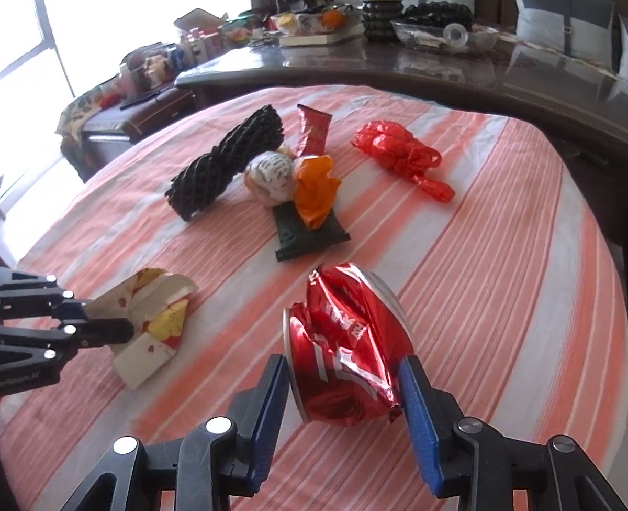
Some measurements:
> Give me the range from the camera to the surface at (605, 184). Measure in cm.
about 53cm
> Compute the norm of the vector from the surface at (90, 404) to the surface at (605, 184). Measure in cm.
about 98cm
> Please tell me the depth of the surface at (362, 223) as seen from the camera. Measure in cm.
about 25cm
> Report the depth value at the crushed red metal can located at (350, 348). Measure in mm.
about 116mm
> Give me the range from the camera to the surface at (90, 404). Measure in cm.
about 17cm
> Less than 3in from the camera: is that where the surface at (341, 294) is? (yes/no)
no
